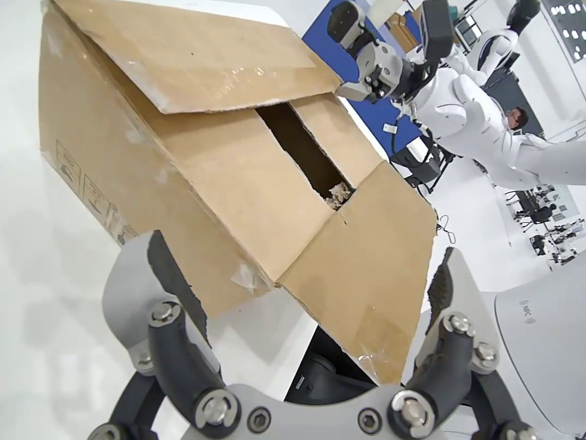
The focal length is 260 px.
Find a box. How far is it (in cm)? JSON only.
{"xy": [210, 130], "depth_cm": 18.9}
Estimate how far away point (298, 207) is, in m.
0.214
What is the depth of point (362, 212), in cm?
26.8
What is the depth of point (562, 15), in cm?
557.3
